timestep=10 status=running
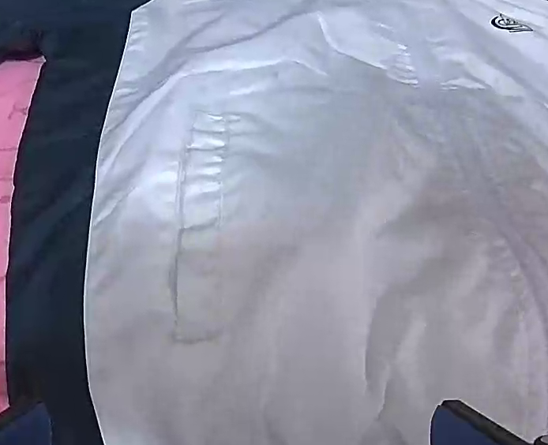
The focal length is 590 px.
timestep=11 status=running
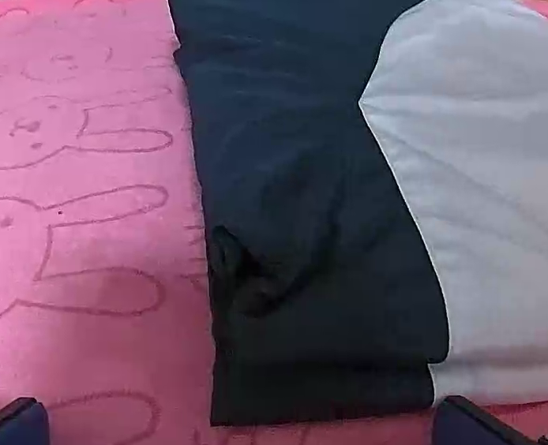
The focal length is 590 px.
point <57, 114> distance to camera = 287 mm
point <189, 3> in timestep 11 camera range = 284 mm
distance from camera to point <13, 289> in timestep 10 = 217 mm
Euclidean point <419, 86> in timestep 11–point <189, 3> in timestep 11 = 132 mm
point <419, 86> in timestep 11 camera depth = 219 mm
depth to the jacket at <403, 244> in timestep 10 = 233 mm
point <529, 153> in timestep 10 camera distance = 300 mm
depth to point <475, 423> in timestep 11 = 109 mm
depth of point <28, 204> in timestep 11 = 223 mm
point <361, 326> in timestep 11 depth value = 139 mm
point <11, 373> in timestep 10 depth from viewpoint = 195 mm
